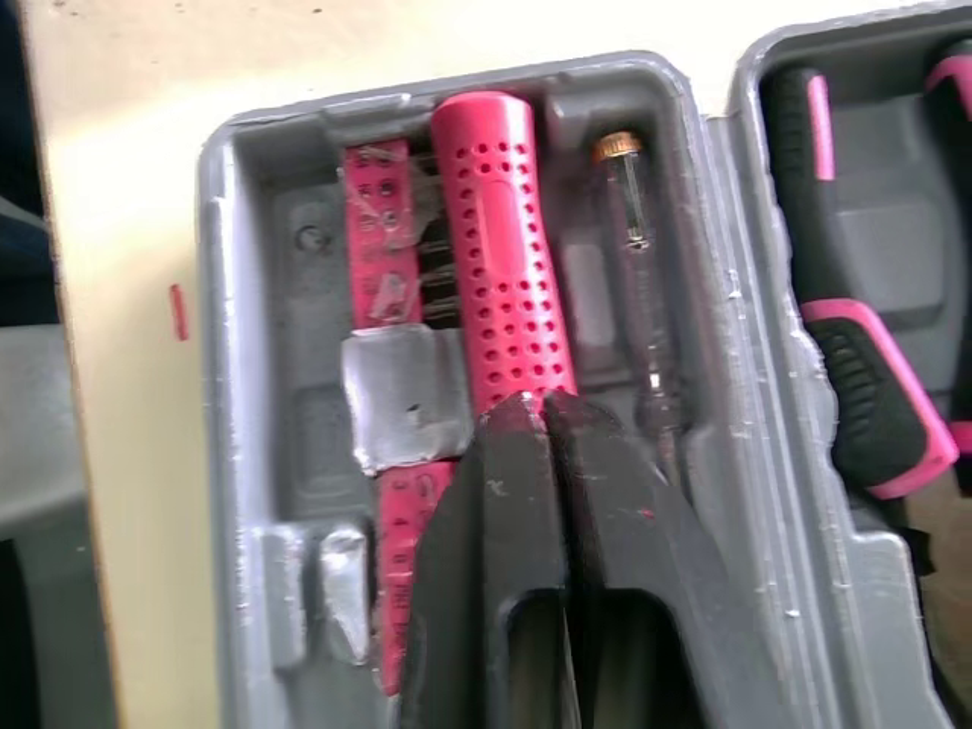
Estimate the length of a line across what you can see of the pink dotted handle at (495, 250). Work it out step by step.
Physical span ≈ 1.9 cm
Opposite edges: (453, 257), (545, 242)
Apparent span = sqrt((545 - 453)^2 + (257 - 242)^2) = 93 px
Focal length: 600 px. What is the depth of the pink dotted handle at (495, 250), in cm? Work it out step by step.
Depth = focal length * physical span / apparent span = 600 * 1.9 / 93 = 12.3 cm
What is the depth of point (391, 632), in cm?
11.8
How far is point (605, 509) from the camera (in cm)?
6.5
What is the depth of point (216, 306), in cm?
12.4
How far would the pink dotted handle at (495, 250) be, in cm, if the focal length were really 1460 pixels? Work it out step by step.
Depth = focal length * physical span / apparent span = 1460 * 1.9 / 93 = 29.8 cm
